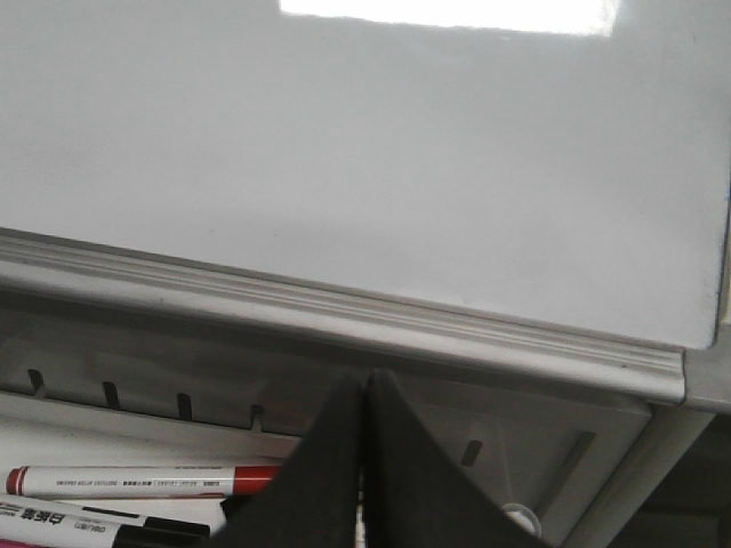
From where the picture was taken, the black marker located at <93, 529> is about 26.9 cm away.
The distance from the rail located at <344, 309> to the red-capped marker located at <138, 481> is 16.8 cm.
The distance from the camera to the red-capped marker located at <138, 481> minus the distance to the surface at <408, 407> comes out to 18.7 cm.
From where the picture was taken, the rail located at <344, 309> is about 19.9 cm away.
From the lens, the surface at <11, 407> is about 31.2 cm away.
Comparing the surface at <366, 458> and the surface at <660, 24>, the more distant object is the surface at <660, 24>.
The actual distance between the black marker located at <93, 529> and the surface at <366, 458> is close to 23.7 cm.
